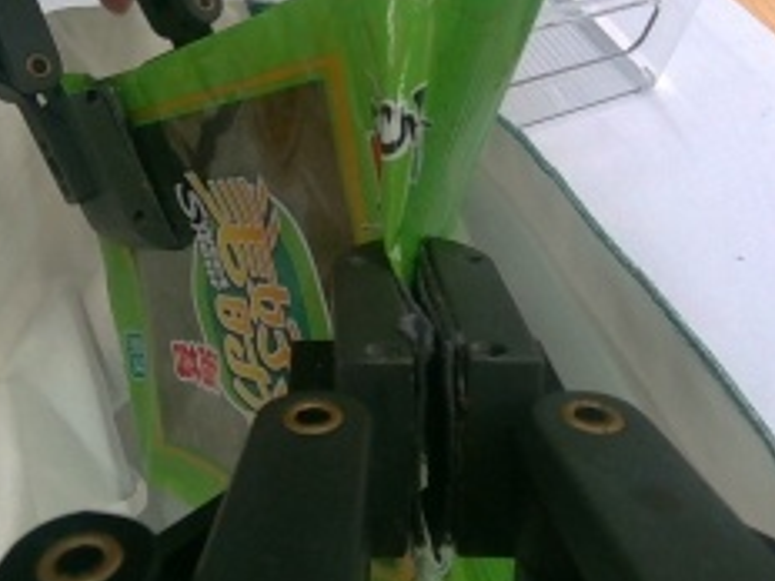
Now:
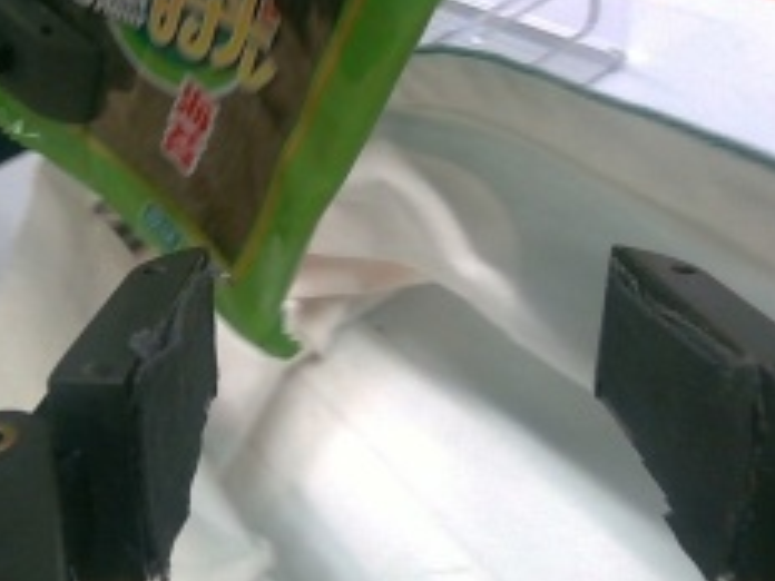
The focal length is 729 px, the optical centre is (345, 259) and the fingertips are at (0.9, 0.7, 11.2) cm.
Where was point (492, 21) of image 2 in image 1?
[572, 13]
